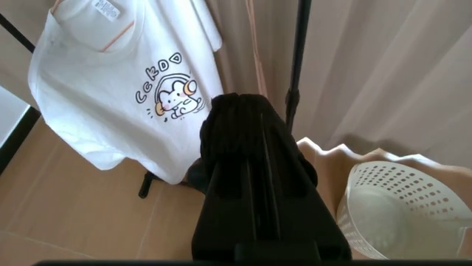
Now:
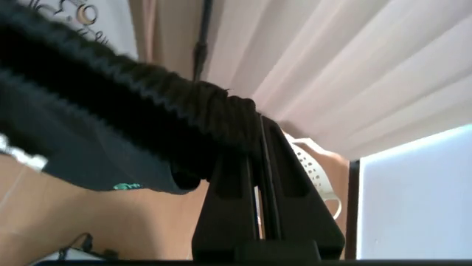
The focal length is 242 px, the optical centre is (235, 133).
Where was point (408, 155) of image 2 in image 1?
out of view
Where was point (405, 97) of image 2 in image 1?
out of view
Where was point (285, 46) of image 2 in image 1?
[372, 67]
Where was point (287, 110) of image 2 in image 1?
[385, 129]
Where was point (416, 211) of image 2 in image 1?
out of view
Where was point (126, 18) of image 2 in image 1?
[216, 81]
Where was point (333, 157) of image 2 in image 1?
[459, 172]
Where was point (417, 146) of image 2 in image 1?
out of view
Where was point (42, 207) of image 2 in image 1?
[166, 253]
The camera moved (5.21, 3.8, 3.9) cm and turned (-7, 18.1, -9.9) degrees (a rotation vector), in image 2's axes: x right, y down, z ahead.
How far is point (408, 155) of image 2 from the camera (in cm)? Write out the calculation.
Same point in image 1: out of view, so can't triangulate
Depth by eye ≈ 116.8 cm
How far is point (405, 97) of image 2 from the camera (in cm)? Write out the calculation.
Same point in image 1: out of view, so can't triangulate
Depth by eye ≈ 89.9 cm
